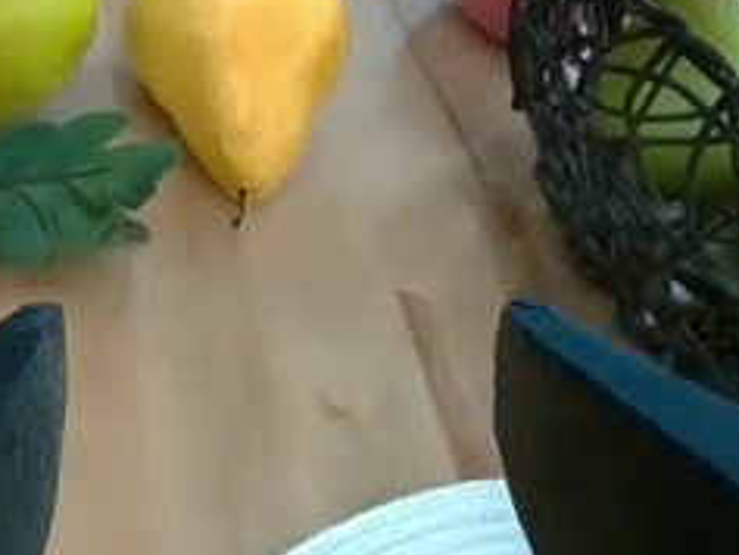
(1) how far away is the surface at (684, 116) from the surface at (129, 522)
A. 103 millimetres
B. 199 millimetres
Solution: B
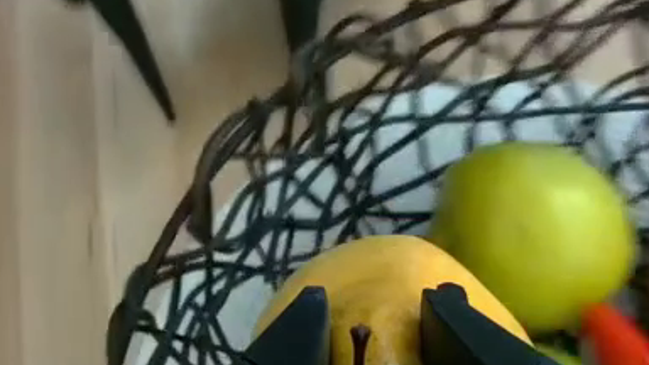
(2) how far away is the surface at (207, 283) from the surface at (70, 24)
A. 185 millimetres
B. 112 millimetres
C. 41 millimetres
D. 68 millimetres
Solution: A
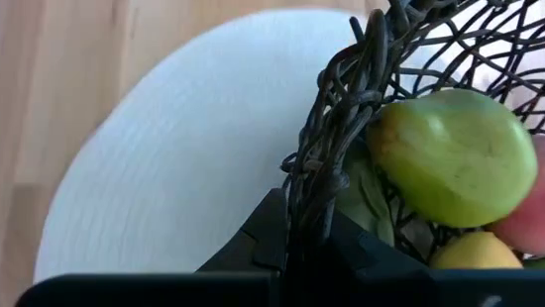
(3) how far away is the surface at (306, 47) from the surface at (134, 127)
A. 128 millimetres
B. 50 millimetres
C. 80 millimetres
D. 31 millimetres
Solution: A
